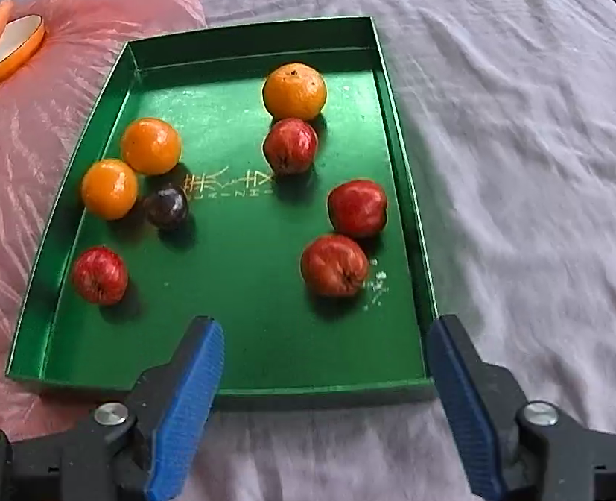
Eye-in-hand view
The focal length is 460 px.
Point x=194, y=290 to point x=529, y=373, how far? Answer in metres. around 0.183 m
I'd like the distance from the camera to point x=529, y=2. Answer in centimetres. around 38.9 cm
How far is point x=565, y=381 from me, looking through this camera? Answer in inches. around 7.6 in
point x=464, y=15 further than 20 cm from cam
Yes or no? yes
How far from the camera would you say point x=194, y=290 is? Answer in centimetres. around 25.3 cm
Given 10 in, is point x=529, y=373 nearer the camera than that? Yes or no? yes
